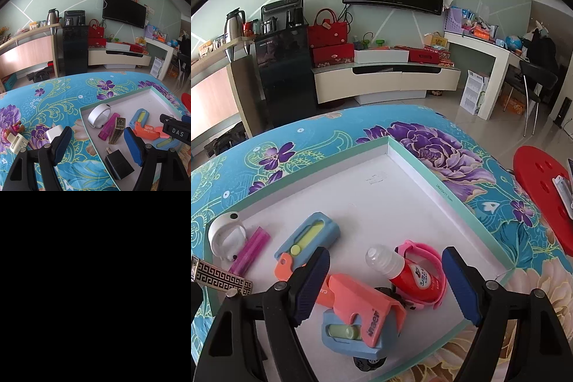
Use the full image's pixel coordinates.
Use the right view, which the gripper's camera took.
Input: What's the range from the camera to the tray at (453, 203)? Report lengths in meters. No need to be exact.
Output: 0.19
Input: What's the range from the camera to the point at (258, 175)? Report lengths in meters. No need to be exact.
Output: 0.24
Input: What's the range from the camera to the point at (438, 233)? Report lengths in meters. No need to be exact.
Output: 0.19
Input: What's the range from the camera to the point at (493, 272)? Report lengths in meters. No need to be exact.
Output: 0.15
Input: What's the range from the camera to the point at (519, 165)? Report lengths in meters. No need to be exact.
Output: 0.29
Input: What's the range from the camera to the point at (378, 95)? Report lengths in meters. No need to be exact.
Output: 1.32
